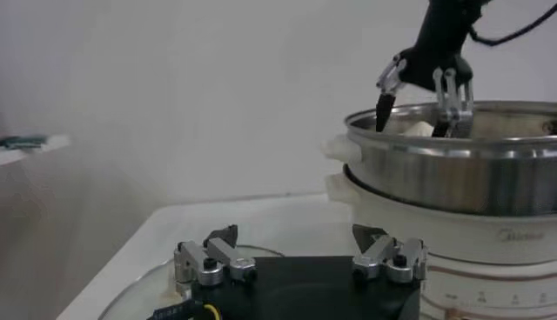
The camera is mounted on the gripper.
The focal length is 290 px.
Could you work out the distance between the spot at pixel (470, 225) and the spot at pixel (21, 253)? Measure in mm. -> 1006 mm
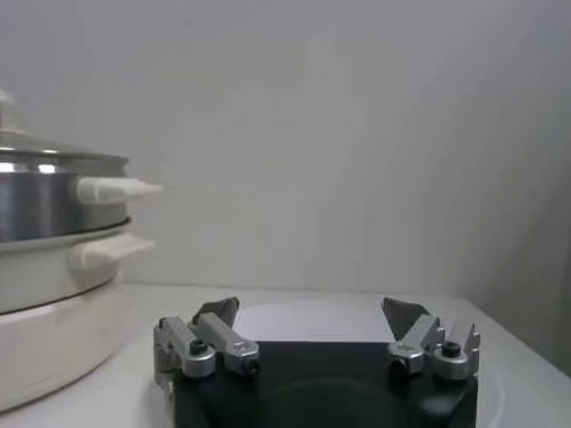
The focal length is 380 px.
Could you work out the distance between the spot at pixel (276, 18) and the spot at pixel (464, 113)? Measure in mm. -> 362 mm
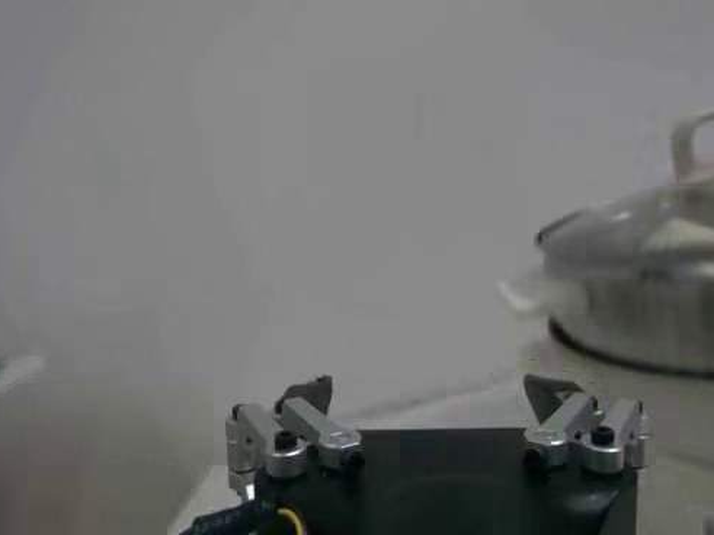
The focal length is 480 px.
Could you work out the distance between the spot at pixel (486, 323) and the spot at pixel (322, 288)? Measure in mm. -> 224 mm
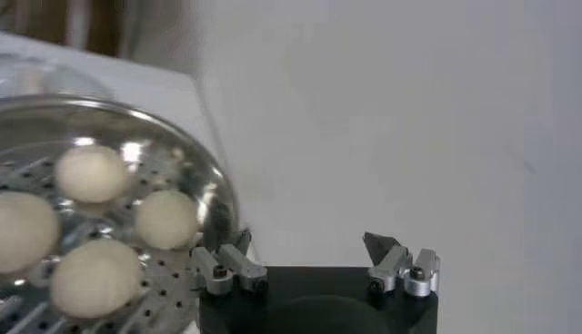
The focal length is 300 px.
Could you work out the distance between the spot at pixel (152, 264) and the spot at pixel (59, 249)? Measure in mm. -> 93 mm
